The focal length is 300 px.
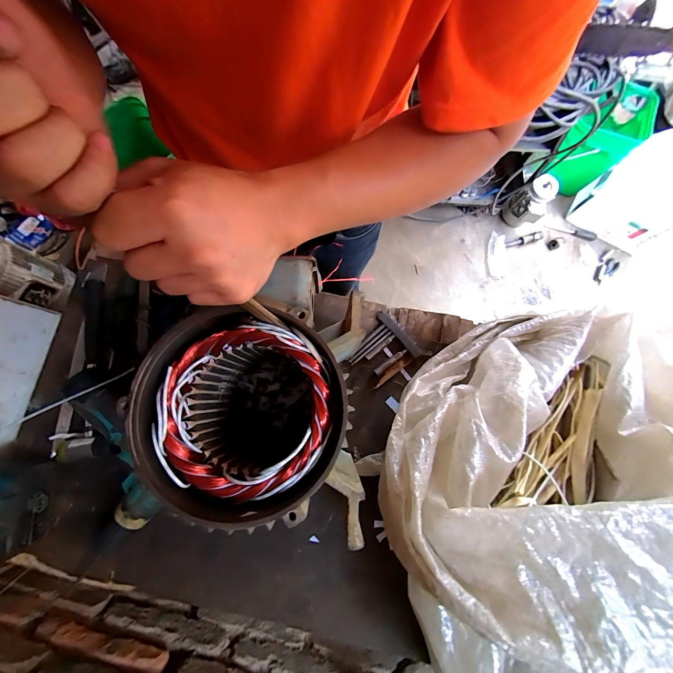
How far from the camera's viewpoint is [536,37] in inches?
6.64

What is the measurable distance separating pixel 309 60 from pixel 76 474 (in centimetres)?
56.2

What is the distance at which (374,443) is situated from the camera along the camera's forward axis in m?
0.428

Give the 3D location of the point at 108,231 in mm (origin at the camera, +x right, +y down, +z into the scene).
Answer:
(-121, -56, 159)

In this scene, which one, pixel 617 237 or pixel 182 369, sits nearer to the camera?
pixel 182 369

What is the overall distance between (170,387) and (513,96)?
341 mm

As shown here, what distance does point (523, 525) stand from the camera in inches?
8.36

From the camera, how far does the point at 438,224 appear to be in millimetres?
1339

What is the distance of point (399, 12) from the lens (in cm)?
16.4

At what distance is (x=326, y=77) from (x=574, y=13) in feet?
0.466

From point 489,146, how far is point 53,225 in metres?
1.449

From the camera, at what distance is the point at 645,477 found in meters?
0.283

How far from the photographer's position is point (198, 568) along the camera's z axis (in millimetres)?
419

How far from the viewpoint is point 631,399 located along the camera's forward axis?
0.296 metres

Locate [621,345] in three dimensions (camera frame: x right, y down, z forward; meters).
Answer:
(0.289, 0.009, 0.302)

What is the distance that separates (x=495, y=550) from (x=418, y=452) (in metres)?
0.088

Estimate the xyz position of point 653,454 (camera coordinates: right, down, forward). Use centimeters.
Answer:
(29.3, 10.9, 27.6)

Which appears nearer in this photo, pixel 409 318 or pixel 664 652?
pixel 664 652

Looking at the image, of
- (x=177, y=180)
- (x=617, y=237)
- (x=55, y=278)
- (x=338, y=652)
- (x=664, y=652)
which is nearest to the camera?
(x=177, y=180)

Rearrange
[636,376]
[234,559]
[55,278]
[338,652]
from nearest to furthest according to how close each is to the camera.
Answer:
[636,376] < [234,559] < [338,652] < [55,278]

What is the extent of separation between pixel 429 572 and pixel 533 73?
1.205ft

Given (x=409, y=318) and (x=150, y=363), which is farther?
(x=409, y=318)

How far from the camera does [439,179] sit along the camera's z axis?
237 millimetres
